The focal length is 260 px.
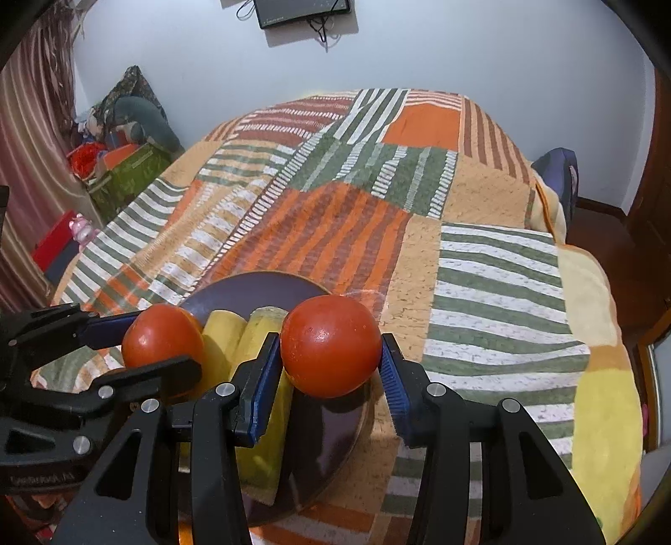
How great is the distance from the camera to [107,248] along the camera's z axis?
0.297 meters

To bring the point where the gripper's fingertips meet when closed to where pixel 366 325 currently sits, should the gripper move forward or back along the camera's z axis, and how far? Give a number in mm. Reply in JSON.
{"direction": "back", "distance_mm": 26}

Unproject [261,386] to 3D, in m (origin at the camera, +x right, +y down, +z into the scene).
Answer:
(-0.023, 0.037, 0.081)

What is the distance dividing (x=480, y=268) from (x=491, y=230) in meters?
0.060

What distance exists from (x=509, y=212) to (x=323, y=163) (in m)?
0.265

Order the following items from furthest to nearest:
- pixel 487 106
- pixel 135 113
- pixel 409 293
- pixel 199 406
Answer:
pixel 135 113, pixel 487 106, pixel 409 293, pixel 199 406

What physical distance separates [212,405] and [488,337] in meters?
0.167

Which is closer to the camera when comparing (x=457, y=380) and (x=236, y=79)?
(x=457, y=380)

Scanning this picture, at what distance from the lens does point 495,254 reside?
19.0 centimetres

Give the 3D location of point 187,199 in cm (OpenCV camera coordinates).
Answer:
(-22.6, -12.6, 36.1)

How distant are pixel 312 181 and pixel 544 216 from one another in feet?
1.116

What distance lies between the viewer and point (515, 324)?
0.496ft

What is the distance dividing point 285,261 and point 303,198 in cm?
8.5

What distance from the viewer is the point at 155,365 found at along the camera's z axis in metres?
0.088

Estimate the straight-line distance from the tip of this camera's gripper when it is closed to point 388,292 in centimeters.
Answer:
7.7

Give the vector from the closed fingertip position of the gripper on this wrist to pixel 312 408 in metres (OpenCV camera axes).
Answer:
(-0.010, 0.037, 0.004)

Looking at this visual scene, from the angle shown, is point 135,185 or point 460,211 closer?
point 460,211

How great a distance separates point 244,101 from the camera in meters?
1.056

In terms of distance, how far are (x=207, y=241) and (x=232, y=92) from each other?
1.241m

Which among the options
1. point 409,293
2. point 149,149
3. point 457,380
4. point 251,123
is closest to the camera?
point 457,380

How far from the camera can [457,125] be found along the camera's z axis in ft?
1.161

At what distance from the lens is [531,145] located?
2.953 feet

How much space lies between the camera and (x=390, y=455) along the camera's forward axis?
121mm

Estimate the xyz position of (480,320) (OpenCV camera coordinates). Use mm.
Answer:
(108, 30, 159)

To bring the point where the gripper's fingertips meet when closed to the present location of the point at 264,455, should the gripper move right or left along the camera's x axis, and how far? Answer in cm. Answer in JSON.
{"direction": "left", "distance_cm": 3.1}

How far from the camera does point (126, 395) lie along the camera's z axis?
2.77 inches
